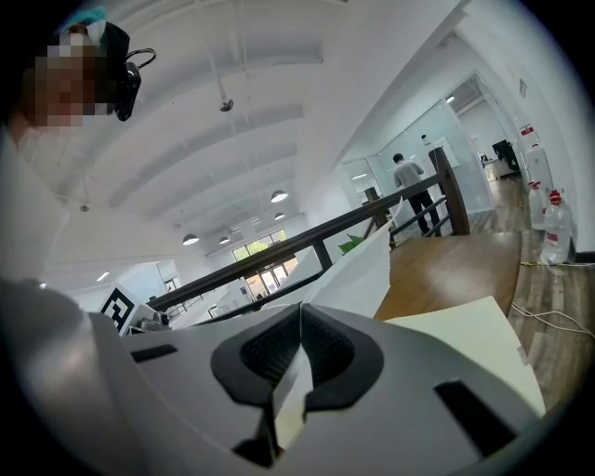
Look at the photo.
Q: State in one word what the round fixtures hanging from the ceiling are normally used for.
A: Lighting
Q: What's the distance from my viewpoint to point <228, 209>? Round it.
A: Close to 4.8 m.
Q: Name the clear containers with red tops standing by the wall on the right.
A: Plastic bottles
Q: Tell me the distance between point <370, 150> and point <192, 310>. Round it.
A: Roughly 7.5 m.
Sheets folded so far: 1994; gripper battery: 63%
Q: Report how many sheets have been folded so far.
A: 1994 sheets
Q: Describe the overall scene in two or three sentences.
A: A gripper with dark jaws holds a piece of paper in a bright, white-walled indoor space, with a wooden surface just beyond it. Past a dark railing, a person stands near glass partitions, and lamps hang from the high ceiling. Large clear bottles stand by the wall on the right, and a person with a blurred face wears a head-mounted device at the upper left.
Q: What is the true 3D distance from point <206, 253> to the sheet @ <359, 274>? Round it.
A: Somewhere around 6.4 m.
